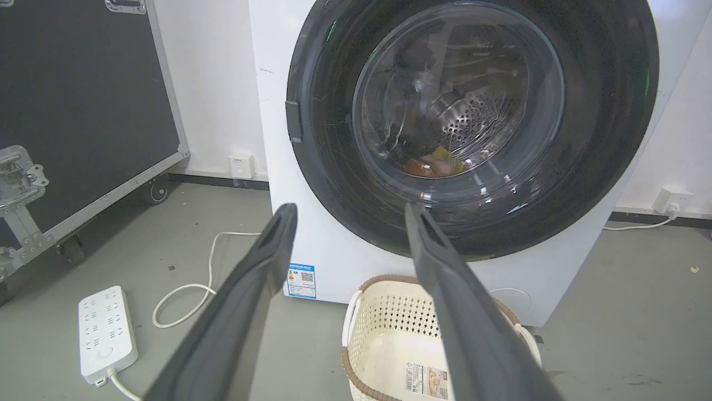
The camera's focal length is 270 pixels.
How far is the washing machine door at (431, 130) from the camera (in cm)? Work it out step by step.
True span ≈ 48.9 cm
Edge pixels: (289, 130), (645, 130)
Apparent span = 645 - 289 = 356 px
Distance from the camera = focal length * true span / apparent span = 270 * 48.9 / 356 = 37.1 cm
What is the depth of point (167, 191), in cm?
113.0
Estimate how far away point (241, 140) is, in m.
1.113
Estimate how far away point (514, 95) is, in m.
0.406
